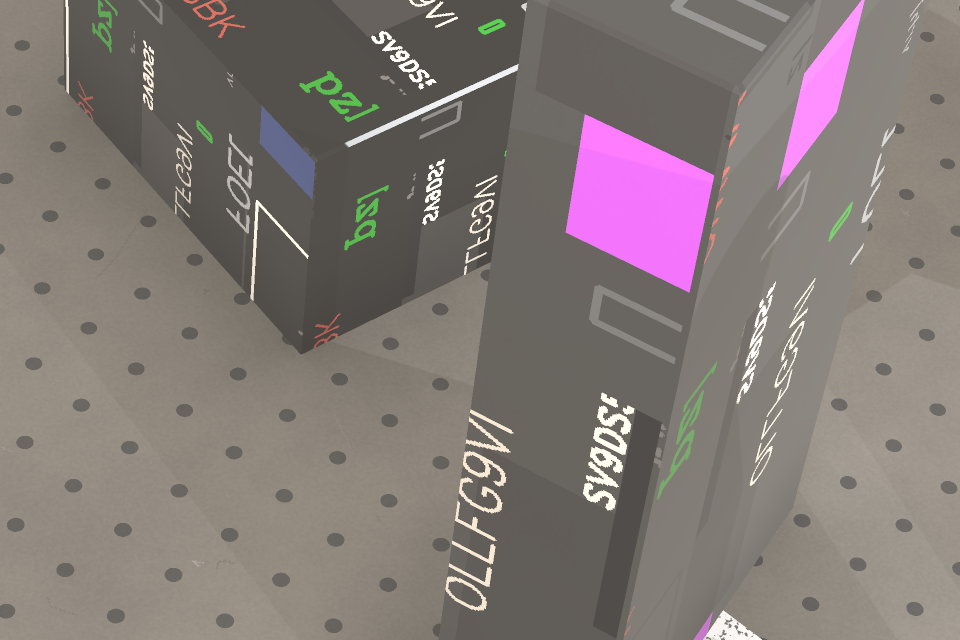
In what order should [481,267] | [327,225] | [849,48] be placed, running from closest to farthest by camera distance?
[849,48] < [327,225] < [481,267]

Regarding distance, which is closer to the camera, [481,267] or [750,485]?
[750,485]

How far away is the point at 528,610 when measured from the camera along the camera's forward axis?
0.564 metres

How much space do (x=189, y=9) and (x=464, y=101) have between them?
0.202ft

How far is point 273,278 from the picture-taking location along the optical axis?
663mm

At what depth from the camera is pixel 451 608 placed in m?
0.576

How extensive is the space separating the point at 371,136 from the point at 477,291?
0.221ft

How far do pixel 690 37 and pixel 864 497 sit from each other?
218 mm

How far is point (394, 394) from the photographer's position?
66.3 cm

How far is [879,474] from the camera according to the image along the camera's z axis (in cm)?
66.1

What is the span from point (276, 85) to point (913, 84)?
182 millimetres

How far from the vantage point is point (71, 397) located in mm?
655

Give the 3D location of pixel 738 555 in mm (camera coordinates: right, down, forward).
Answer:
(52, 47, 619)

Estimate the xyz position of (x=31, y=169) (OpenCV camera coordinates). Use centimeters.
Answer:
(-10.1, -3.4, 69.8)

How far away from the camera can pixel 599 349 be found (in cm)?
50.6

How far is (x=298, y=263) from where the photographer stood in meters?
0.649

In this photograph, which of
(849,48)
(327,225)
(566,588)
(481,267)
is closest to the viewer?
(849,48)

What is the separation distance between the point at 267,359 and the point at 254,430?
2.0 centimetres

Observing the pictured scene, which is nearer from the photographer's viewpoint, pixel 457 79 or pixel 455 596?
pixel 455 596

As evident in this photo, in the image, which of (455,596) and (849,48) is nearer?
(849,48)

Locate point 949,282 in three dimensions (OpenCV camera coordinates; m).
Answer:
(0.106, -0.009, 0.701)

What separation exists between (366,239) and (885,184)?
13.7cm

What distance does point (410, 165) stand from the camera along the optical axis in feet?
2.118
